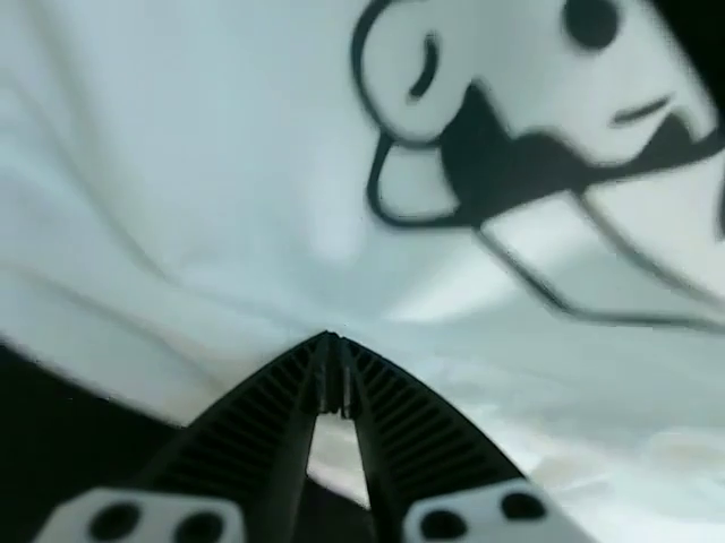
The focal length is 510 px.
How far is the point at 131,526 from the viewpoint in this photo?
0.244 feet

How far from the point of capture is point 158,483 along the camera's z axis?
0.085 meters

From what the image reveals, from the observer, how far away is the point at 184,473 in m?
0.087

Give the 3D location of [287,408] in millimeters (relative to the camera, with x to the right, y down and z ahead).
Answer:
(-18, 28, 104)

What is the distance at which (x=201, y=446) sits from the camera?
0.093 meters

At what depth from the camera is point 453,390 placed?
0.138 metres

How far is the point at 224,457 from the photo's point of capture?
0.092 metres

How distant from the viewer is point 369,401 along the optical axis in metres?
0.106

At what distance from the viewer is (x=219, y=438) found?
0.095 m

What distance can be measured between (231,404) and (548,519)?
6.2 centimetres

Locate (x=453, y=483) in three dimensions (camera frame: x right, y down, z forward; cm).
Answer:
(1.3, 3.6, 8.8)

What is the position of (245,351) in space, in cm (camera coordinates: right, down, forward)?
(-3.5, 2.1, 13.5)

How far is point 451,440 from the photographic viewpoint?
9.6cm
